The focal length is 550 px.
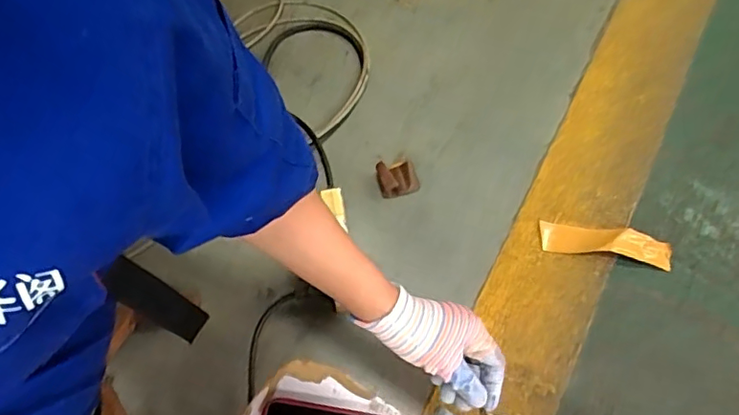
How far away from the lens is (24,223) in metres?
0.185

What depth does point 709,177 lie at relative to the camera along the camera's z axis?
920mm

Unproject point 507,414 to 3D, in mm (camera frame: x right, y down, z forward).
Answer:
(193, 289, 762)

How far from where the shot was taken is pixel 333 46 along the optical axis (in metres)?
1.061

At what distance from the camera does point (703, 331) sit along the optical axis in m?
0.824

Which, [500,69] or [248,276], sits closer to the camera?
[248,276]

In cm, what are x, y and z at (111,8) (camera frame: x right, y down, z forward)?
(-8.0, -6.2, 16.9)

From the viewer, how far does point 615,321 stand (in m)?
0.815

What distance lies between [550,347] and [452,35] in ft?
1.887

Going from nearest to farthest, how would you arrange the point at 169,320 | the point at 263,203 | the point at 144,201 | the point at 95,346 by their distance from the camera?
the point at 144,201
the point at 263,203
the point at 95,346
the point at 169,320

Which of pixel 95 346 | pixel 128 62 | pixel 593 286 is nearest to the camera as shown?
pixel 128 62

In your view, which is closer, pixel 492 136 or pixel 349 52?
pixel 492 136

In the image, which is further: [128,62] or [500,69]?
[500,69]

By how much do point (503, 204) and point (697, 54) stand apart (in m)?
0.506

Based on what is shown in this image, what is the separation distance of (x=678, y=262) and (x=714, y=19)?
20.02 inches

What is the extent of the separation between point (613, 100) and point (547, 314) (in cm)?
42.5

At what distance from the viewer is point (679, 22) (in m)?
1.065

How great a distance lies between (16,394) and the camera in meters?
0.333

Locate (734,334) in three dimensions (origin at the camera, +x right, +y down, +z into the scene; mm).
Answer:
(547, 190, 820)

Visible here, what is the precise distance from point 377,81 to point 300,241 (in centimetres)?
63.6

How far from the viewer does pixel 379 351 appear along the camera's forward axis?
79.1 centimetres

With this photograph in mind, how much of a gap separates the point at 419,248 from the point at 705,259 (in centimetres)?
45.3

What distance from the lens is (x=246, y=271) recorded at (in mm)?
843
